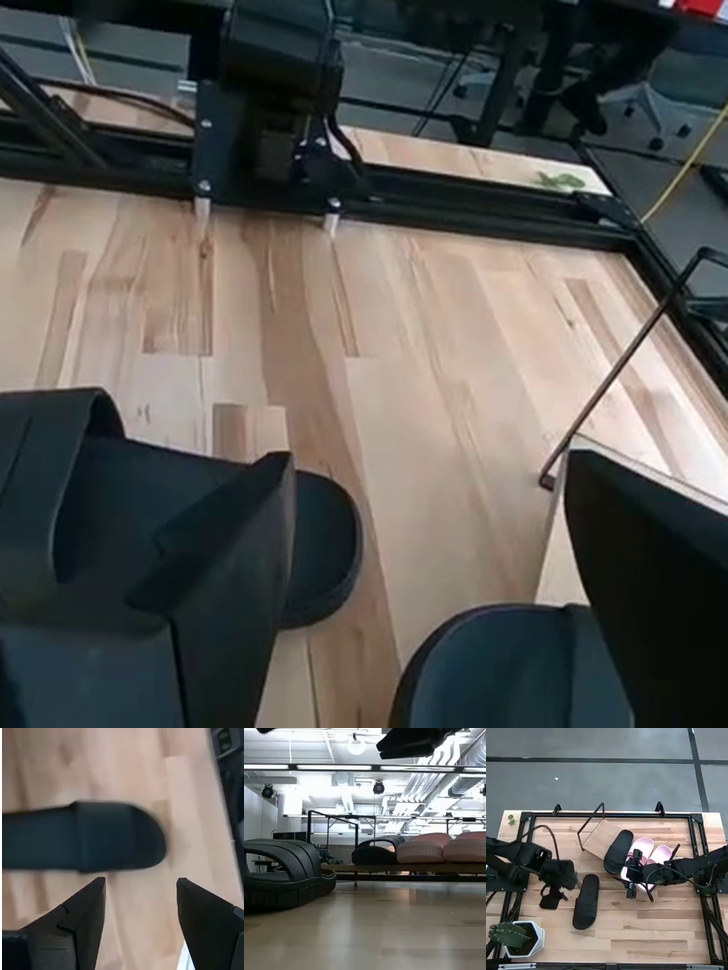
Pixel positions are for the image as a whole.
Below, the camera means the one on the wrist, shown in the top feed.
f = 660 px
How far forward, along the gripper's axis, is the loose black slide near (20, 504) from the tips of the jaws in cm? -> The loose black slide near (20, 504): 12.7 cm.
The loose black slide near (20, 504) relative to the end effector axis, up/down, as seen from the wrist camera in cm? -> Target offset 8.6 cm down.
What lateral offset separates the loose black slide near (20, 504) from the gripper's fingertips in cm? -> 15.2 cm to the left, roughly.
